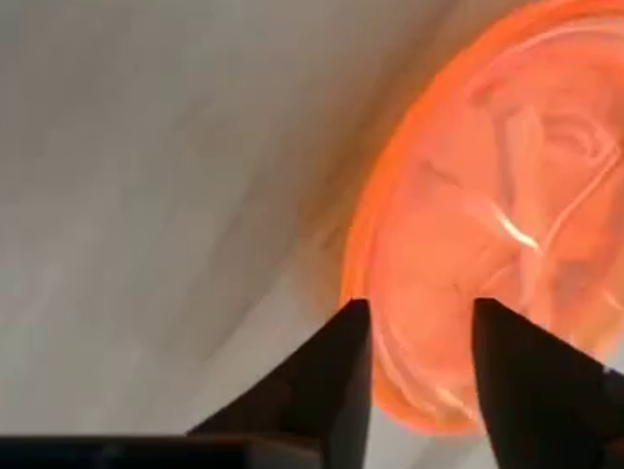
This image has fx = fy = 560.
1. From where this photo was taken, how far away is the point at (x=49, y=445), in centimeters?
3.7 cm
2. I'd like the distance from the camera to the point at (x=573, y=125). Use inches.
6.8 in
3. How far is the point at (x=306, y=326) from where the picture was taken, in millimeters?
166 mm
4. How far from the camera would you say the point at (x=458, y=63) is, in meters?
0.146 m
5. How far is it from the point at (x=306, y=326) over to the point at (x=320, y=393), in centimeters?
9.9 cm
